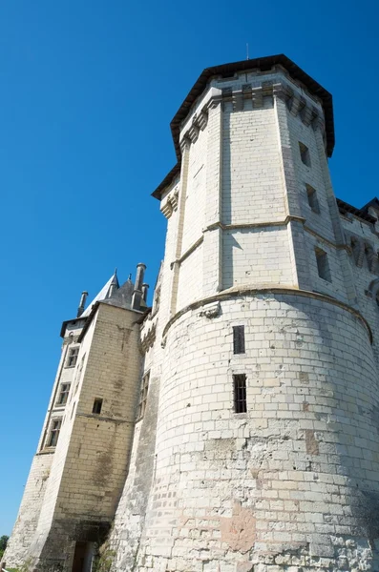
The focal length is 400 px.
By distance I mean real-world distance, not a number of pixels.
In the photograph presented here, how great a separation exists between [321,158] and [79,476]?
557 inches

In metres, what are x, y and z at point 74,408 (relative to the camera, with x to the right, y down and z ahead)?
(-4.67, 5.00, 16.44)

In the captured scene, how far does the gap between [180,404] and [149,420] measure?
4.91m

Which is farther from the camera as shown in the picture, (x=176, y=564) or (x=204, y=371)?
(x=204, y=371)

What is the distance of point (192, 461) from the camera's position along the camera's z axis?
8.15 m

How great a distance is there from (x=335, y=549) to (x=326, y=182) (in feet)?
34.4

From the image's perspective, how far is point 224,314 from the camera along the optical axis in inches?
376

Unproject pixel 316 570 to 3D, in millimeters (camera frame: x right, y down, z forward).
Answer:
(2044, 4587, 6488)

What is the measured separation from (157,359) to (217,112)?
8.87m

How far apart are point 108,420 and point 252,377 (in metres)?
9.74

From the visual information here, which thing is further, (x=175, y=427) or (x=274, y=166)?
(x=274, y=166)

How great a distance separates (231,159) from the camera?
41.0 feet

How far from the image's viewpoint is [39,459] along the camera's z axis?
20.4 meters

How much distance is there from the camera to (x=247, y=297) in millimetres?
9477

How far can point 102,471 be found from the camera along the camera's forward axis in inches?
594

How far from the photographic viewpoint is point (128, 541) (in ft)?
39.4

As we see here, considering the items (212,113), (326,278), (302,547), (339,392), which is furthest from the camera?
(212,113)

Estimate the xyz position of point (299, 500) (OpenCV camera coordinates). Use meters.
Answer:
(1.92, 3.74, 7.04)

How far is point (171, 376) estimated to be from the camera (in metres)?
10.1

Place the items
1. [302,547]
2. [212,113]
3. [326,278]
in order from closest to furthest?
1. [302,547]
2. [326,278]
3. [212,113]

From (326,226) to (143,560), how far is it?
9.78 meters

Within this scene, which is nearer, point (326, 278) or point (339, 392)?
point (339, 392)

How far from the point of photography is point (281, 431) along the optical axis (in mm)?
7723
